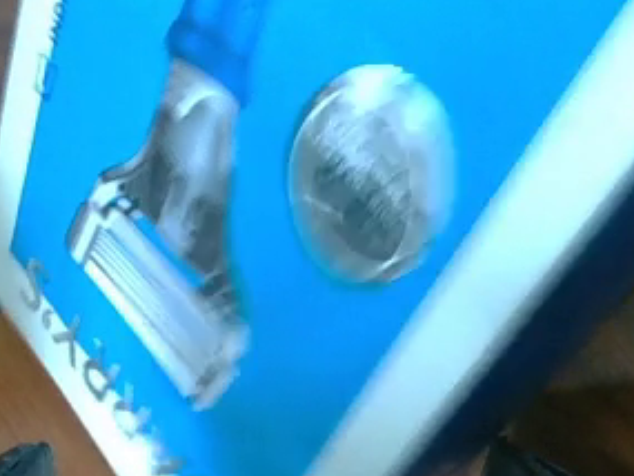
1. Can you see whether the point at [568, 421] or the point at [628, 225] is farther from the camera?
point at [568, 421]
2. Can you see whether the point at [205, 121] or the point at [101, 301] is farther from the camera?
point at [101, 301]
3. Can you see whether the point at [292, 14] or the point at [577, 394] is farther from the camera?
point at [577, 394]
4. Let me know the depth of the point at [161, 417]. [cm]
15.7
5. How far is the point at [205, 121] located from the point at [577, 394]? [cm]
7.4
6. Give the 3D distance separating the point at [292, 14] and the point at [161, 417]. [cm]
7.6
